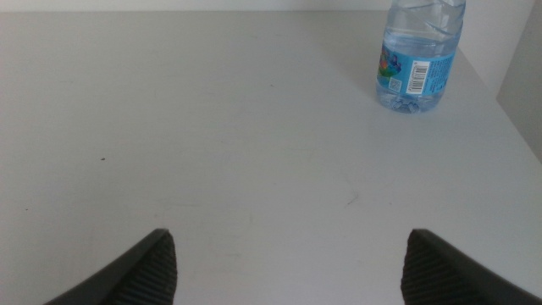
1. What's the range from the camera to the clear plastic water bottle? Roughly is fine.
33 centimetres.
